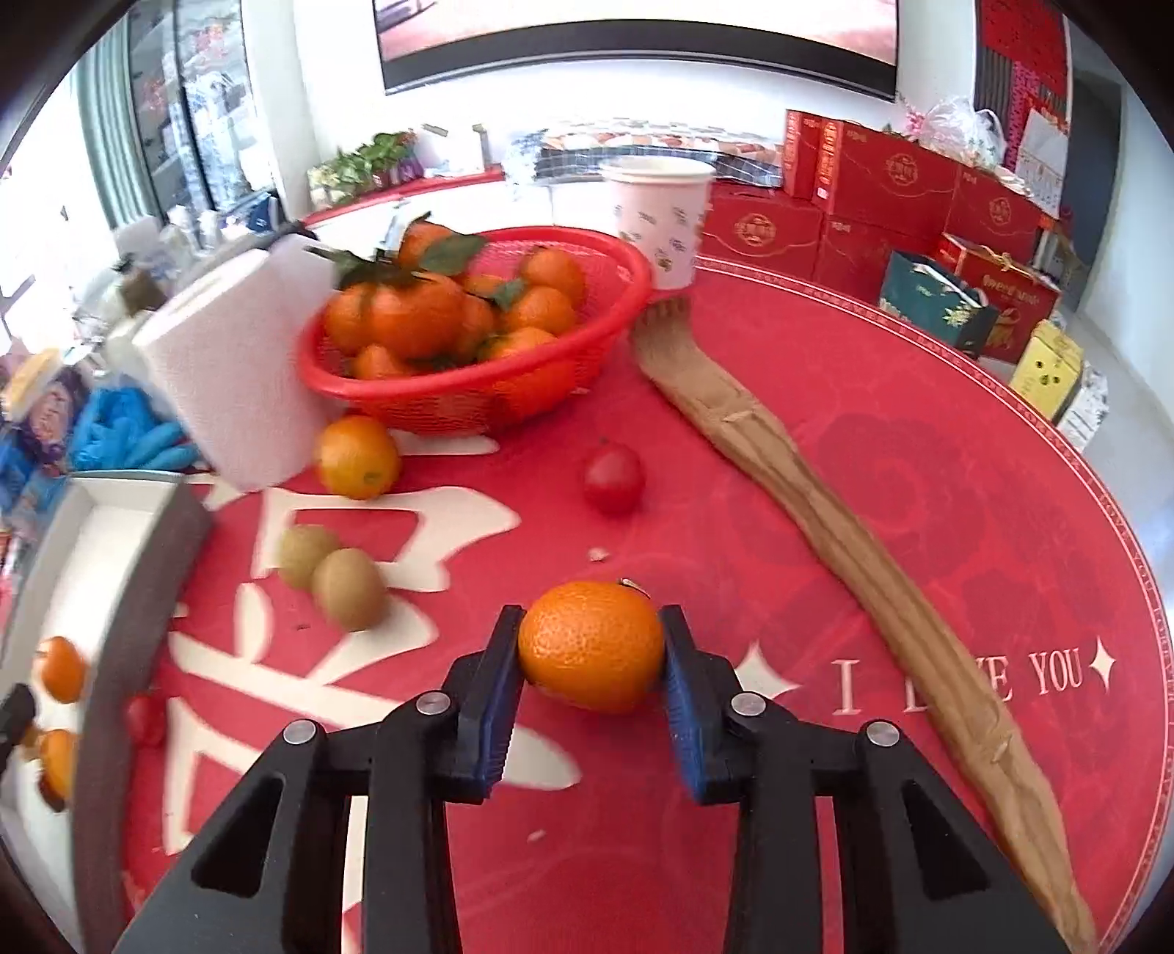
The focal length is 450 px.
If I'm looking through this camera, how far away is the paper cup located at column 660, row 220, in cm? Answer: 23
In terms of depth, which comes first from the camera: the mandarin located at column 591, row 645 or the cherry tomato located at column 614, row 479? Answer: mandarin
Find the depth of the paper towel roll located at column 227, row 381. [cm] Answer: 14
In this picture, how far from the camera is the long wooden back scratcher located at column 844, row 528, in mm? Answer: 143
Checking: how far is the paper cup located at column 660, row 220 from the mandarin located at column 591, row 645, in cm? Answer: 25
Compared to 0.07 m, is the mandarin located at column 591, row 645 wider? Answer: No.
